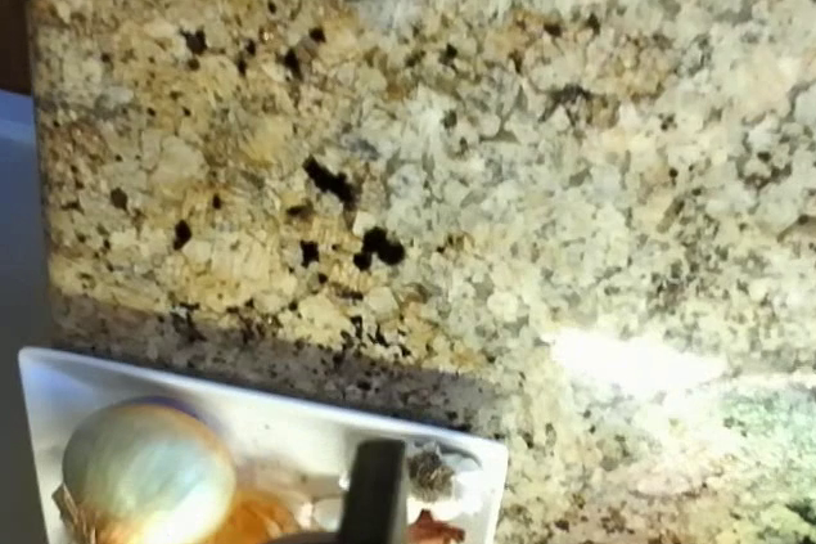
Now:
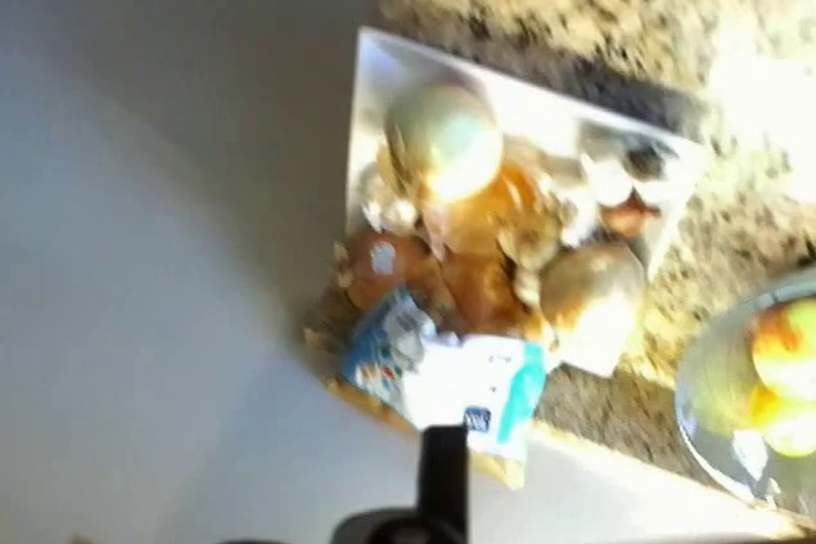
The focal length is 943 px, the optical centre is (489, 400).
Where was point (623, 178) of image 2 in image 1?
[406, 495]
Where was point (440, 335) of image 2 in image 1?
out of view
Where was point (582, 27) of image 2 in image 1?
[319, 312]
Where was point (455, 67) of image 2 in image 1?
[157, 381]
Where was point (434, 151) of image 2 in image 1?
[122, 494]
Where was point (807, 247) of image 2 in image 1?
out of view
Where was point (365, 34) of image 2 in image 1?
[26, 354]
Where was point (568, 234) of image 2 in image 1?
out of view
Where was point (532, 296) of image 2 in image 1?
out of view
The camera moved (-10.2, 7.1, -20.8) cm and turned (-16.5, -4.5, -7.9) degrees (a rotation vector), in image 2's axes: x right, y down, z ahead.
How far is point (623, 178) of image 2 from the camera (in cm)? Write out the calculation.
Same point in image 1: (406, 495)
Lens distortion: small
Corrected for the turn = (406, 495) rotated by (16.5, 4.5, 7.9) degrees = (487, 215)
Parallax in x = 487 − 623 = -136 px
Pixels from centre = 487 − 489 = -2 px
Depth = (focal length × move right − pixels from centre × move ahead) / parallax = (943 × (-10.2) − (-2) × (-20.8)) / (-136) = (-9618.6 − 41.6) / (-136) = -9660.2 / (-136) = 71.0 cm
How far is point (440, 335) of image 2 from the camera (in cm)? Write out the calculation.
Same point in image 1: out of view, so can't triangulate
Depth by eye ≈ 78.5 cm
